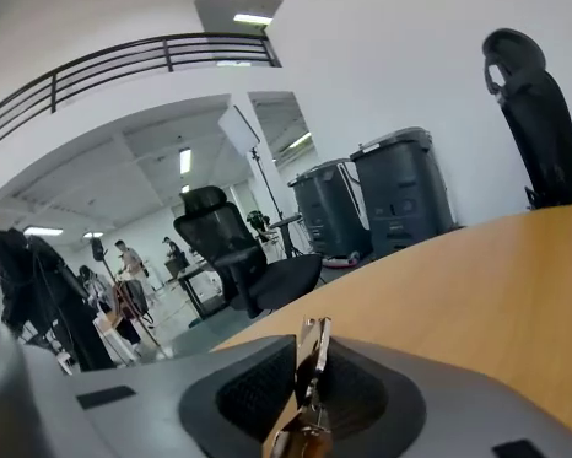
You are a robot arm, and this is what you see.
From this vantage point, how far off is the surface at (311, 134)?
250.0cm
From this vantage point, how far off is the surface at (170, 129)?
248.0cm
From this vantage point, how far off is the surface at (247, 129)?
154.2cm
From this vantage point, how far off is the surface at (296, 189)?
204.9cm
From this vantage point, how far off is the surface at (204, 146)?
359.8cm
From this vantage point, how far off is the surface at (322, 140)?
238.8cm
